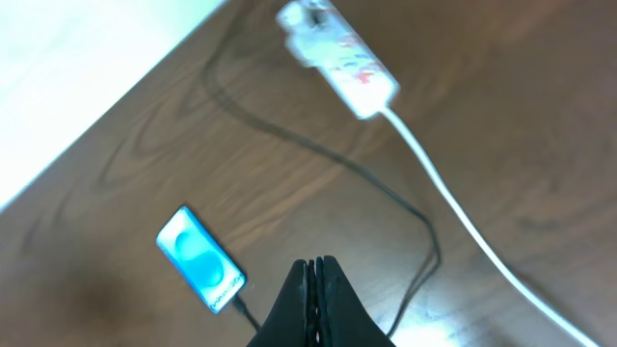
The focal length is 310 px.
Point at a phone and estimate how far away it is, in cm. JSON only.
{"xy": [201, 259], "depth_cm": 47.8}
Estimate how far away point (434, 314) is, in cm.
39.7
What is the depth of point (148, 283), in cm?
50.5
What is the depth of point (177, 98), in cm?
52.8
